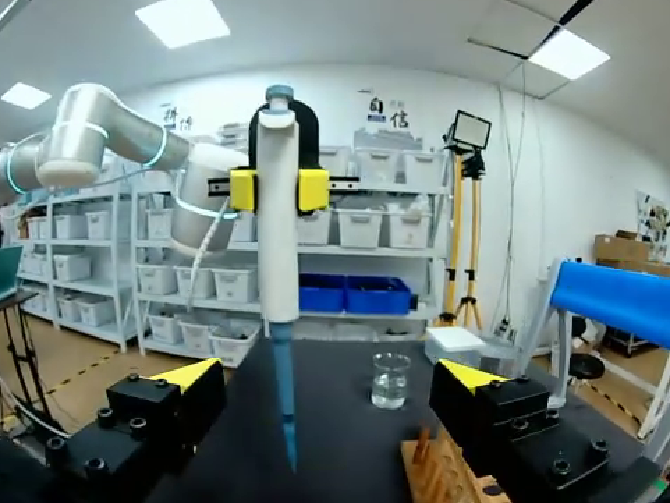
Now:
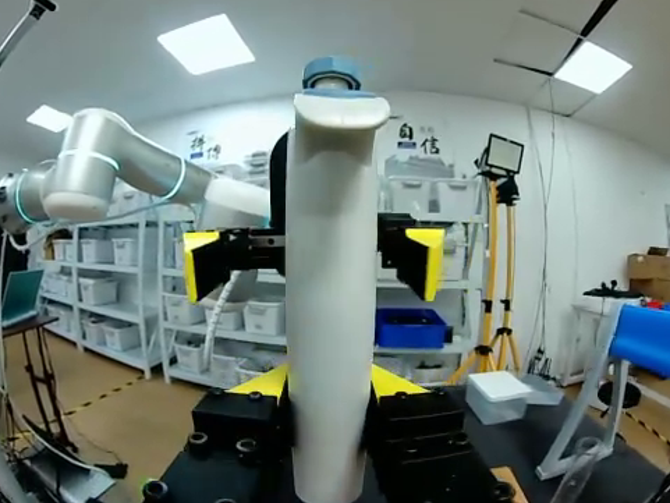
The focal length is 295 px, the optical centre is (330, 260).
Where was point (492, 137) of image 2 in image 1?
[459, 113]
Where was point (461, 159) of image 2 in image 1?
[430, 133]
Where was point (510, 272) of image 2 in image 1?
[474, 243]
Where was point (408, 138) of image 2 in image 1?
[378, 112]
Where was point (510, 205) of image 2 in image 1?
[476, 179]
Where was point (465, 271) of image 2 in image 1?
[430, 240]
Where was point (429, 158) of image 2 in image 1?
[398, 131]
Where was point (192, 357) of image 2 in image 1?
[166, 327]
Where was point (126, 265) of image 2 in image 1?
[99, 239]
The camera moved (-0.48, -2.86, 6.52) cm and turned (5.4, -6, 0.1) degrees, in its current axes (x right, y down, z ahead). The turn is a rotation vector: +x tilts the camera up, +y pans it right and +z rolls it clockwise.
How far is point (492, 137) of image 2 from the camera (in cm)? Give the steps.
Match in image 1: (459, 113)
Lens distortion: too large to triangulate
Depth by eye ≈ 139.7 cm
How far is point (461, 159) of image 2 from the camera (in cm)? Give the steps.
Match in image 1: (430, 133)
Lens distortion: too large to triangulate
Depth by eye ≈ 223.3 cm
